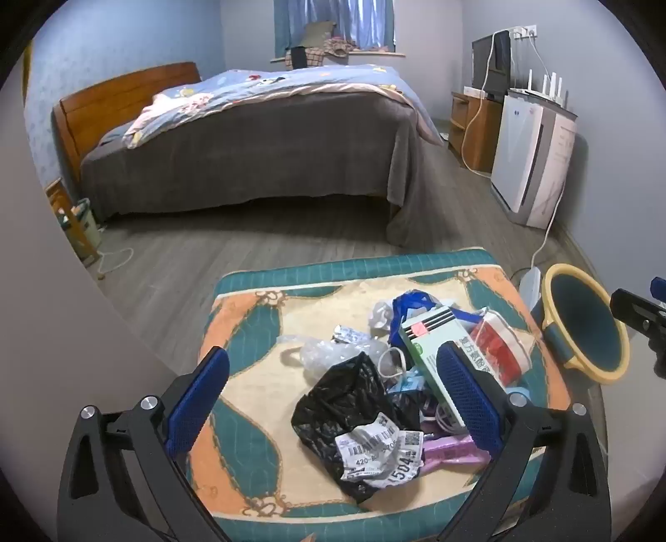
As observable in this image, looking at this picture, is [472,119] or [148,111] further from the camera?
[472,119]

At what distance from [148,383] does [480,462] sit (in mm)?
422

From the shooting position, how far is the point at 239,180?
868 mm

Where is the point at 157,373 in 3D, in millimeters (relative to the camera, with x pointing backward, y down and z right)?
(-281, 139, -249)

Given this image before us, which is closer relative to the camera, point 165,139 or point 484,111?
point 165,139

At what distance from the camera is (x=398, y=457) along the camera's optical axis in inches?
7.10

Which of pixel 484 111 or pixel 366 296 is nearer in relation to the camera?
pixel 366 296

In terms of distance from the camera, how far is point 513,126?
32.23 inches

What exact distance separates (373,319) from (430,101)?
3.207 m

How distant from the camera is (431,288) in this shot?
38.9cm

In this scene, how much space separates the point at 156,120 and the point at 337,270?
113.5 centimetres

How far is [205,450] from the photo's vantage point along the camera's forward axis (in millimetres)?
222

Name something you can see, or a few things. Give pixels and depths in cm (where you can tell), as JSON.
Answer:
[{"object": "white medicine box", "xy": [428, 342], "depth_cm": 24.5}, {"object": "yellow-rimmed teal bin", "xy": [583, 329]}, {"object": "patterned cushion", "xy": [257, 375], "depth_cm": 30.2}, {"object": "wooden TV stand", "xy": [475, 125], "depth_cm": 120.1}, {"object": "bed", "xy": [257, 141], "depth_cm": 76.4}, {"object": "black plastic bag", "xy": [345, 400], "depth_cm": 23.5}]

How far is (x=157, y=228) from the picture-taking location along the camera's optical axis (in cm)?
103.7

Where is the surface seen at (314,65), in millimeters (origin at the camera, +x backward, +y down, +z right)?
(-2305, -2503, -224)

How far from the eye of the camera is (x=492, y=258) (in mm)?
430

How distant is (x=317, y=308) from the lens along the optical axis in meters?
0.378

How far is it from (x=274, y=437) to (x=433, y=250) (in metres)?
0.755
